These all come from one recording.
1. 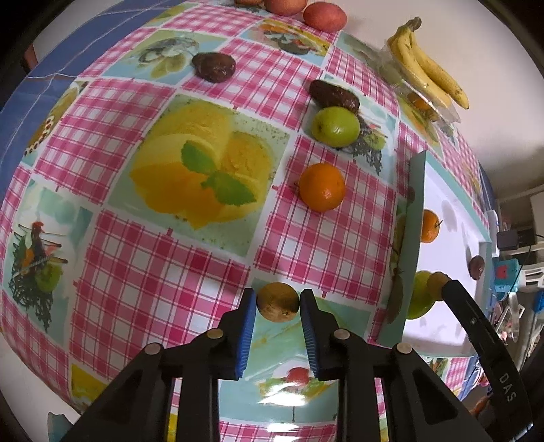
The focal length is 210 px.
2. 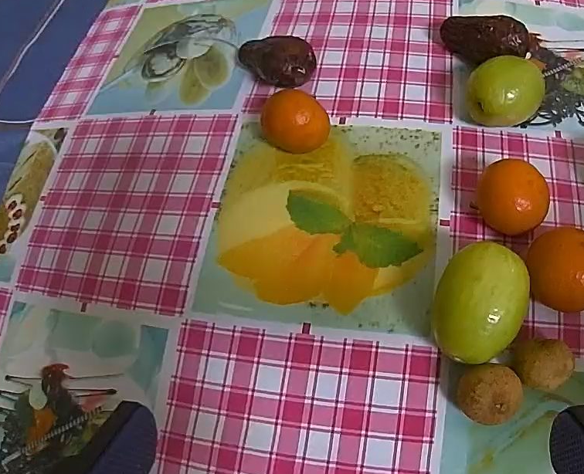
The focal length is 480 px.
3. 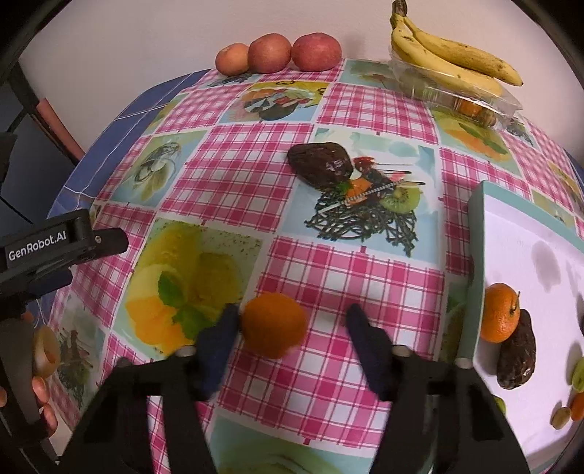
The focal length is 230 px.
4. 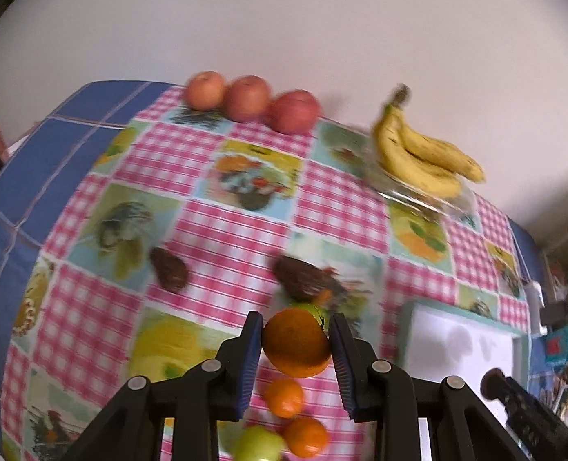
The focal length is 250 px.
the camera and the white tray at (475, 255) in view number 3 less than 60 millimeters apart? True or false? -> false
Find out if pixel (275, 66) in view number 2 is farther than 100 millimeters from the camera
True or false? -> true
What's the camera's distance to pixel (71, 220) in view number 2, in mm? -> I'd say 266 millimeters.
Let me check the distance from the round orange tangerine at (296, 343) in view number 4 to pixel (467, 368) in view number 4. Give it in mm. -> Best guess: 301 millimeters.
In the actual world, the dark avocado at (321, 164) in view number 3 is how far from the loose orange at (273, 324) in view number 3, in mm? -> Looks like 106 millimeters.
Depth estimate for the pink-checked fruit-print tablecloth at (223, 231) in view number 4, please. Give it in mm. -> The pink-checked fruit-print tablecloth at (223, 231) in view number 4 sits about 264 millimeters away.
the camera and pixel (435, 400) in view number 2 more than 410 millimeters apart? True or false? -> false
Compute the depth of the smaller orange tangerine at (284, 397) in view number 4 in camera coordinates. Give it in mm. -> I'd say 168 millimeters.
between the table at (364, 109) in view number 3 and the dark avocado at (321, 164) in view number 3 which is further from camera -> The table, it's more distant.
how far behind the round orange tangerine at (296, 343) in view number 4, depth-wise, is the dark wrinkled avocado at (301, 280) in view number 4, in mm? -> Around 127 millimeters, I think.
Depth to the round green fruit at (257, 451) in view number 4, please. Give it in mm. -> 134 millimeters from the camera.
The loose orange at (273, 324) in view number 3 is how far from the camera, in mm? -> Maybe 103 millimeters.
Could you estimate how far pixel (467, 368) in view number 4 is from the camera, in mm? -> 228 millimeters.
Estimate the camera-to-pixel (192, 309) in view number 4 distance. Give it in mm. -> Roughly 216 millimeters from the viewpoint.
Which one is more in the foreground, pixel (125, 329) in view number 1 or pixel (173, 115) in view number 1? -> Pixel (125, 329) in view number 1 is nearer the lens.
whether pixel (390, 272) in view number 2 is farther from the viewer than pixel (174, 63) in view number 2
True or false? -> false
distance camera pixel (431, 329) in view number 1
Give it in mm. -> I'd say 194 millimeters.
